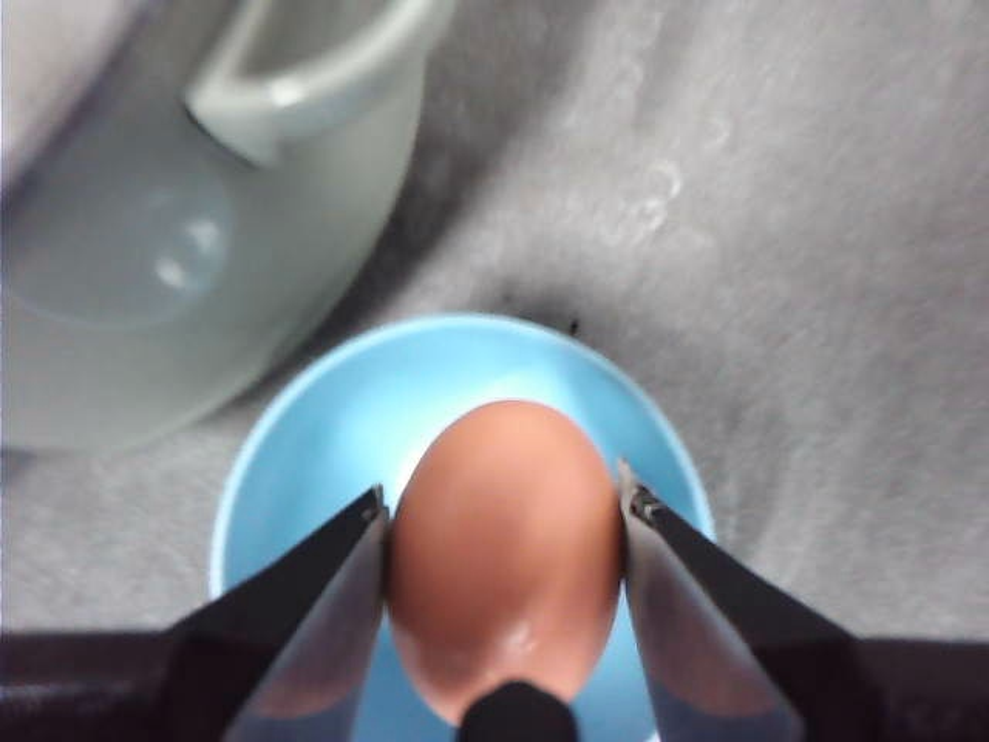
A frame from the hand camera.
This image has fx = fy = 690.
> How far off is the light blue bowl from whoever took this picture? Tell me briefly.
About 19.6 centimeters from the camera.
